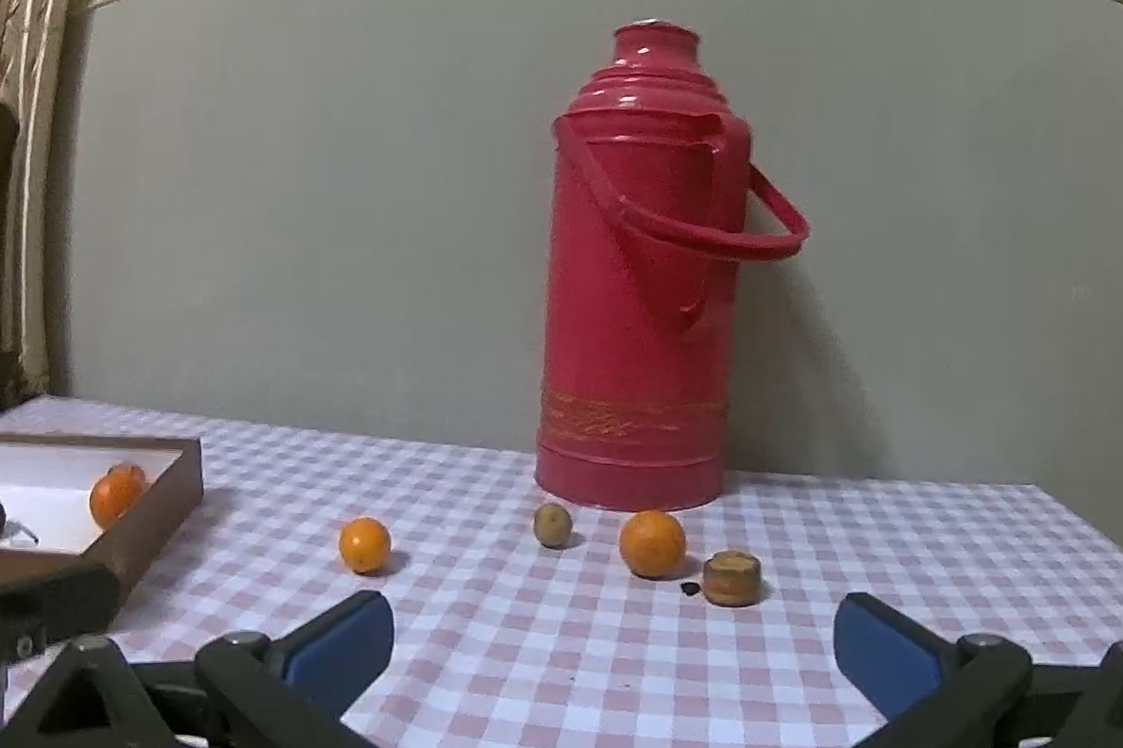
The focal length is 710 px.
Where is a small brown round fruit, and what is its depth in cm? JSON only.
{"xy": [730, 576], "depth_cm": 37.6}
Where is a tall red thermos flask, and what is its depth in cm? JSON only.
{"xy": [658, 176], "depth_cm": 46.0}
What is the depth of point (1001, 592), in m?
0.395
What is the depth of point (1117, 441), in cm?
61.1
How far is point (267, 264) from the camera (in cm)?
66.5
